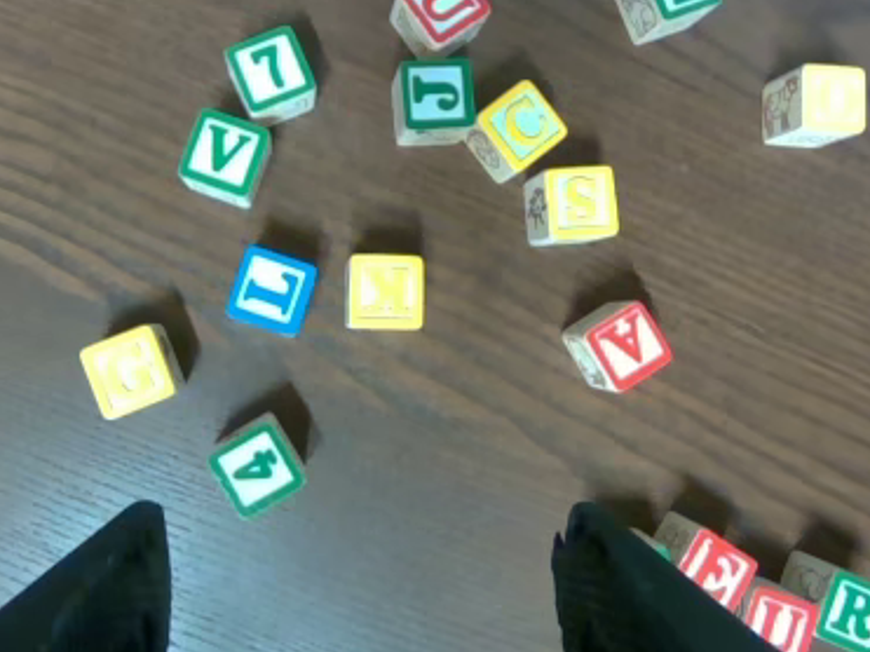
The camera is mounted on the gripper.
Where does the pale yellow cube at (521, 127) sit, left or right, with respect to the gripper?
In the photo, the pale yellow cube at (521, 127) is found to the right of the gripper.
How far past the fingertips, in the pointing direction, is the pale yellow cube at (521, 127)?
Depth-wise, along the approach, the pale yellow cube at (521, 127) lies in front of the fingers by 24.5 cm.
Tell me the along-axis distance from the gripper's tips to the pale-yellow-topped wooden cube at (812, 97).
The forward distance from the fingertips along the gripper's pointing direction to the pale-yellow-topped wooden cube at (812, 97) is 26.3 cm.
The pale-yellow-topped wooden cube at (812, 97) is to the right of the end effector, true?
Yep
